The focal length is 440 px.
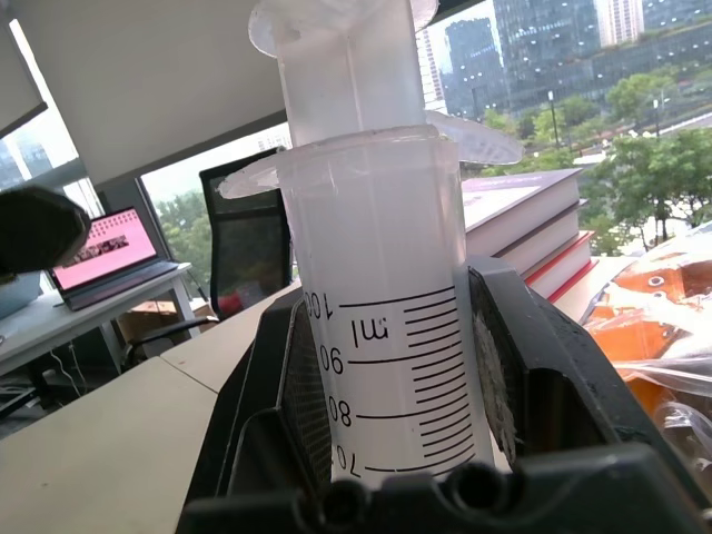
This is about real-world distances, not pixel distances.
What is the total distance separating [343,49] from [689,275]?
10.52 inches

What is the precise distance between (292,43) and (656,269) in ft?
0.938

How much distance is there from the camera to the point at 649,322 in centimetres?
21.9

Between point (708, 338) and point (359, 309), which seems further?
point (708, 338)

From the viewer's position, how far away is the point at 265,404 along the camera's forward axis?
2.44 inches

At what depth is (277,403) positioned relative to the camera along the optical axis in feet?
0.202

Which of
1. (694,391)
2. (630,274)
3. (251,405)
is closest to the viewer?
(251,405)

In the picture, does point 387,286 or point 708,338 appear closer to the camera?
point 387,286

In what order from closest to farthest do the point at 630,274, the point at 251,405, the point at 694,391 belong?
the point at 251,405 < the point at 694,391 < the point at 630,274

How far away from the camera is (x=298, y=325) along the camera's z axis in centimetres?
8.5

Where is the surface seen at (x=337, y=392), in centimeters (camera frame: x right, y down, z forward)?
(-0.2, 2.4, 8.3)

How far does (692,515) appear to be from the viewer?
48mm

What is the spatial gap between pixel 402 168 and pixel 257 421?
0.155 ft

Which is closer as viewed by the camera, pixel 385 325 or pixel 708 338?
pixel 385 325

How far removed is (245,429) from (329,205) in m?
0.040

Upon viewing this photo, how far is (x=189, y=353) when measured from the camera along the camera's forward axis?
58.3 cm

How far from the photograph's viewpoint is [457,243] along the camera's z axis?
8.5cm

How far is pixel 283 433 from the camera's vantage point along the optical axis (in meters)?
0.062

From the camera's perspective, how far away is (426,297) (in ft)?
0.261

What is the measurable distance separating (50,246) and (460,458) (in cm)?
16.1

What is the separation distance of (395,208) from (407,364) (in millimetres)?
29

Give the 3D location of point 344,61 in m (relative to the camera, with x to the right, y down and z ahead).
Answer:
(-0.001, -0.037, 0.079)

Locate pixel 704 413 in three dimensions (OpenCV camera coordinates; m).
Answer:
(0.149, 0.062, 0.182)
